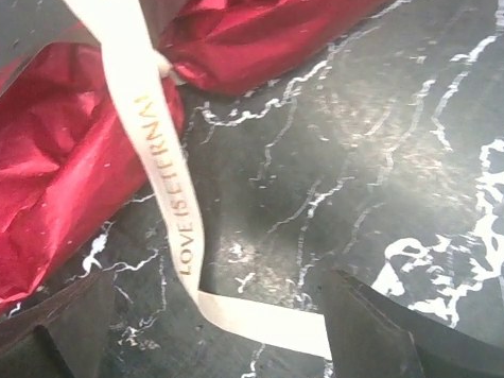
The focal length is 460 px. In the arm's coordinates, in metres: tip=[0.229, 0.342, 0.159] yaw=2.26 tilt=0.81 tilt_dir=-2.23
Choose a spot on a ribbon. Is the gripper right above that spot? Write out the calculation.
Ribbon: at (270, 324)
Going straight down, the gripper lands at: (258, 229)
Error right in the picture ≈ 0.007 m
Error up in the picture ≈ -0.060 m
Picture right, in the arm's axes = (cos(yaw), sin(yaw)) = (cos(2.26), sin(2.26)) = (-0.636, 0.772)
Picture up, in the arm's axes = (-sin(yaw), cos(yaw)) = (-0.772, -0.636)
Move = error right * picture right + error up * picture up = 0.007 * (-0.636, 0.772) + (-0.060) * (-0.772, -0.636) = (0.042, 0.044) m
Target = tip + move = (0.229, 0.342) + (0.042, 0.044) = (0.271, 0.386) m
Length of the move = sqrt(0.042^2 + 0.044^2) = 0.061 m
Lined up (within 0.02 m)? 0.061 >= 0.02, so no
